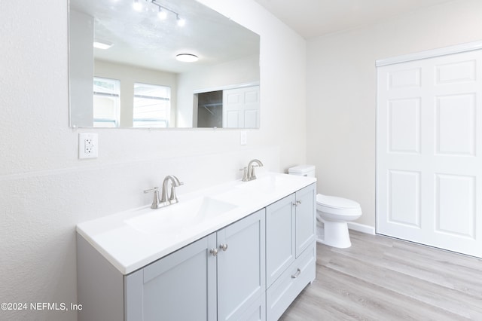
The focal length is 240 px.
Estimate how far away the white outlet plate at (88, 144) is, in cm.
114.2
